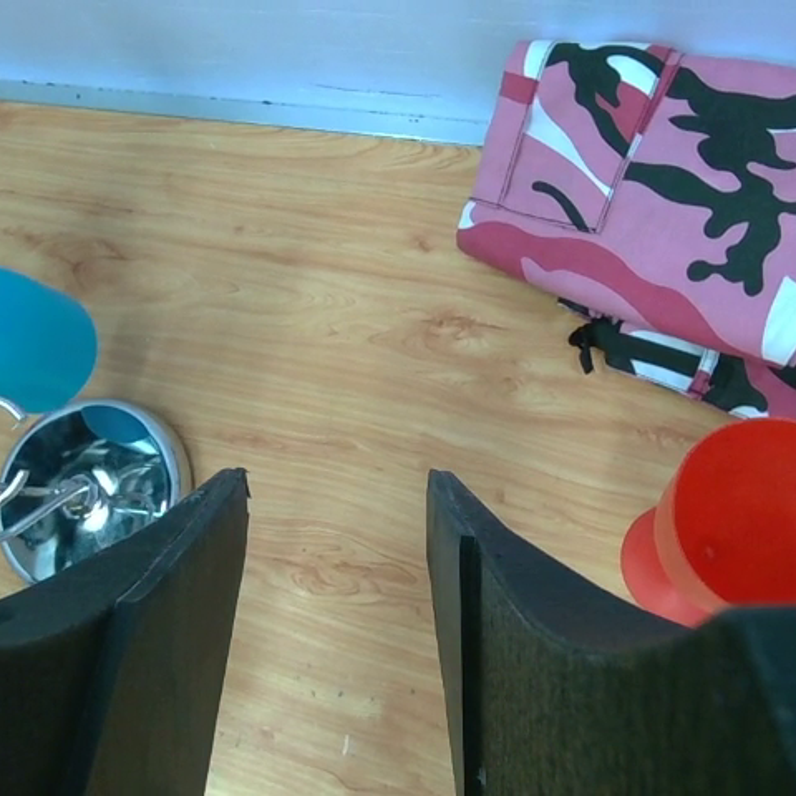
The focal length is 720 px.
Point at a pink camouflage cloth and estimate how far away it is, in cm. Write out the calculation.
Position in the image: (728, 198)
Endpoints: (680, 391), (760, 64)
Apparent size = √((760 − 680)² + (391 − 64)²) = 337 px
Actual size ≈ 20.4 cm
Depth = focal length × actual size / apparent size = 720 × 20.4 / 337 = 43.6 cm
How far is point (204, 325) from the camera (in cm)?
54.8
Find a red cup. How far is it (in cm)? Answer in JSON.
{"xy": [771, 526], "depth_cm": 28.6}
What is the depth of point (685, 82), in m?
0.43
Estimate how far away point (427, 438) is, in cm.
48.6
